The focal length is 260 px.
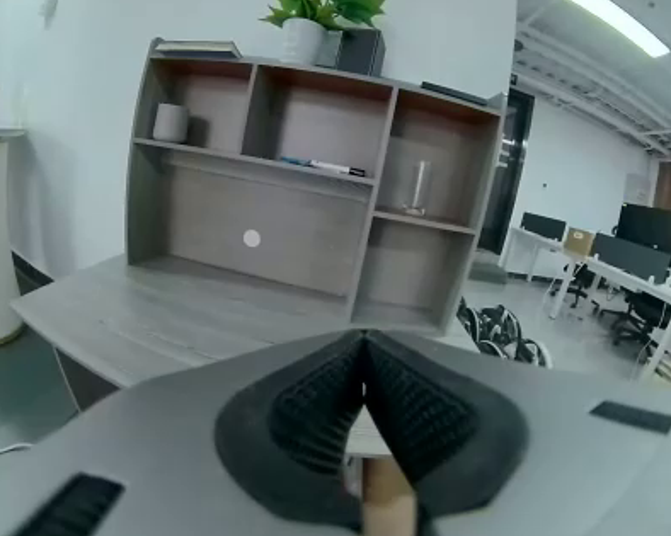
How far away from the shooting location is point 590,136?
7.608ft

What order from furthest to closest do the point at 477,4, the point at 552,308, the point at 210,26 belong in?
the point at 552,308
the point at 210,26
the point at 477,4

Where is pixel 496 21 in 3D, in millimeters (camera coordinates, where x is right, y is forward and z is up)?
(440, 409, 657)

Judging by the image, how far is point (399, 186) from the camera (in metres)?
0.62

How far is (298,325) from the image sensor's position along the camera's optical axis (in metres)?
0.57

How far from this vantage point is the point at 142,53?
1.722ft

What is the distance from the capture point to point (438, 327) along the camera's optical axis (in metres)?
0.64

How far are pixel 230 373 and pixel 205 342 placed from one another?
1.468 ft

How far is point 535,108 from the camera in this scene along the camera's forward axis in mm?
2322

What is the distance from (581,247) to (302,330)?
8.982 feet

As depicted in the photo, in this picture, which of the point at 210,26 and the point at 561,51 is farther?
the point at 561,51

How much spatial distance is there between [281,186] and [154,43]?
0.50 meters

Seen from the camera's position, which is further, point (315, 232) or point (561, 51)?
point (561, 51)

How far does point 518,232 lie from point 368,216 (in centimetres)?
322.6

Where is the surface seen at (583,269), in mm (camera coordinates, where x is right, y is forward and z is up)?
(2821, 2238, -185)

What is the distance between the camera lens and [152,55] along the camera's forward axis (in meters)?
0.41

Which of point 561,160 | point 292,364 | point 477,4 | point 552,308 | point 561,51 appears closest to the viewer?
point 292,364

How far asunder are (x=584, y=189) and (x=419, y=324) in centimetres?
409.1

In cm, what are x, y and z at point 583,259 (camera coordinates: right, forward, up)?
(226.4, 178.4, -5.3)

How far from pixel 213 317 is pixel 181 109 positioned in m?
0.49

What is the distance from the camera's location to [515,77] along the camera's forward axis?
6.520 feet

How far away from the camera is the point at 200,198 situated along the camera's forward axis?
67.0 cm

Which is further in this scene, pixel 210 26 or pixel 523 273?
pixel 523 273
